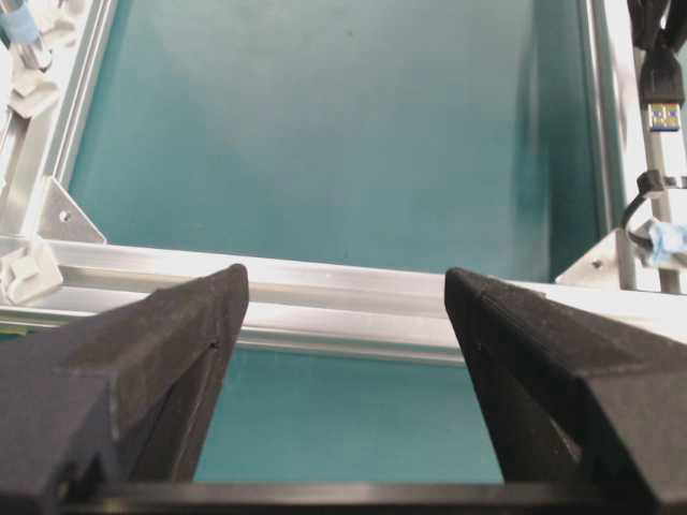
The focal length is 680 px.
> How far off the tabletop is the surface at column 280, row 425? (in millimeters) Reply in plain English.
It's 0 mm up.
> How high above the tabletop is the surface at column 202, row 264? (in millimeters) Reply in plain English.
It's 29 mm up.
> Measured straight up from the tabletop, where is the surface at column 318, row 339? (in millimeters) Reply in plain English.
It's 23 mm up.
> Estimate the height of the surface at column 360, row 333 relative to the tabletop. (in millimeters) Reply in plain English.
Its height is 28 mm.
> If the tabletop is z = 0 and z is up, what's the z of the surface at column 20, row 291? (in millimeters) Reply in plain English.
Its height is 32 mm.
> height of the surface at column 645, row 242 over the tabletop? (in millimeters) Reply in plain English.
Its height is 38 mm.
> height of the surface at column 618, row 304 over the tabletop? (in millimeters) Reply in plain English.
It's 29 mm up.
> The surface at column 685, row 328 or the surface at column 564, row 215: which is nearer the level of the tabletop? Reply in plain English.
The surface at column 564, row 215 is lower.
